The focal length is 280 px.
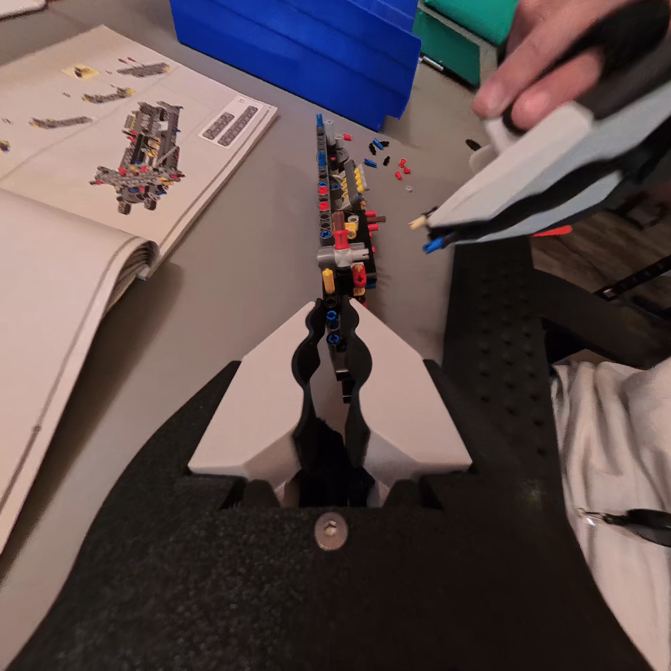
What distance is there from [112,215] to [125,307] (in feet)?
0.25

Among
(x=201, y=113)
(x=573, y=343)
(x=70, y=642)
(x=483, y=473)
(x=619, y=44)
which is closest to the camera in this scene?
(x=70, y=642)

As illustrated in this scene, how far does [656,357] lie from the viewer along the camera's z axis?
161.0 centimetres

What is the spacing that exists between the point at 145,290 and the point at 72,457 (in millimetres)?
102

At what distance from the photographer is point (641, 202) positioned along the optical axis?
2.70m

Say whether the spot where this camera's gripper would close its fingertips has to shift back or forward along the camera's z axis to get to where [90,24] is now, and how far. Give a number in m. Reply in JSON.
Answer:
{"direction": "forward", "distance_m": 0.146}

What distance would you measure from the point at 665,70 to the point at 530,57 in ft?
0.16

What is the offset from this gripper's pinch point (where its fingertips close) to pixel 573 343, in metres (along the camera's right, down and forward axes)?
(0.344, 0.026, 0.254)

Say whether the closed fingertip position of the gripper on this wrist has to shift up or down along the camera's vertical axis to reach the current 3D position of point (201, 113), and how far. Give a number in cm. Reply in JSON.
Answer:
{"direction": "up", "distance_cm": 21.1}

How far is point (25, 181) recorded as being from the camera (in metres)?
0.19

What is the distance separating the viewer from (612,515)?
0.20 metres

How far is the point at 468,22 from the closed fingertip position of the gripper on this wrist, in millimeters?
1285

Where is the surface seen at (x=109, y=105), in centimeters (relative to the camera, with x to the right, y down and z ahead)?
(-20.2, -20.5, 25.1)

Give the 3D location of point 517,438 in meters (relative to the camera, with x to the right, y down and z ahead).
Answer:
(0.132, 0.075, 0.203)

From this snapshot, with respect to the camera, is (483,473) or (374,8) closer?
(483,473)

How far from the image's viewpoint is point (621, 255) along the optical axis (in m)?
2.21

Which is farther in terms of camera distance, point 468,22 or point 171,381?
point 468,22

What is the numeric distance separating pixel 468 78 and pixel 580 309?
1.892 feet

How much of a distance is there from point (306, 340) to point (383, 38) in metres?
0.38

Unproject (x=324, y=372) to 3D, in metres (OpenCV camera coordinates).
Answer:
(-0.008, 0.027, 0.202)

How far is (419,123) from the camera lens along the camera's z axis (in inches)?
17.61

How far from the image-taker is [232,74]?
1.126ft

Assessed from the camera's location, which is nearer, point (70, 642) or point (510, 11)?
point (70, 642)

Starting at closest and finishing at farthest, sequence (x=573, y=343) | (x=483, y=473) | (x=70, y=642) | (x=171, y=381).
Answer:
(x=70, y=642), (x=483, y=473), (x=171, y=381), (x=573, y=343)

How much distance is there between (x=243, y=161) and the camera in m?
0.28

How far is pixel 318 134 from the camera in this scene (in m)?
0.22

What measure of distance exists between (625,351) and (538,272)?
153 mm
